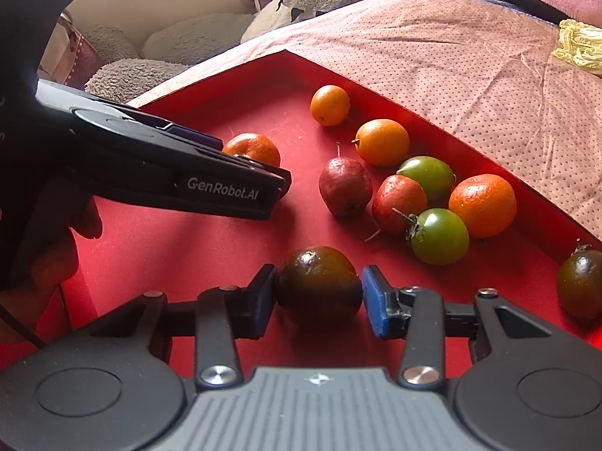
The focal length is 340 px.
Query: In a mirror-image copy of the picture, is the red fruit near (x=398, y=198) farther left than the grey plush near (x=123, y=80)?
Result: yes
Query: If the grey plush near (x=123, y=80) were shoved straight toward the red fruit near (x=398, y=198), which way would it slide in the camera's view, left or right?
Result: right
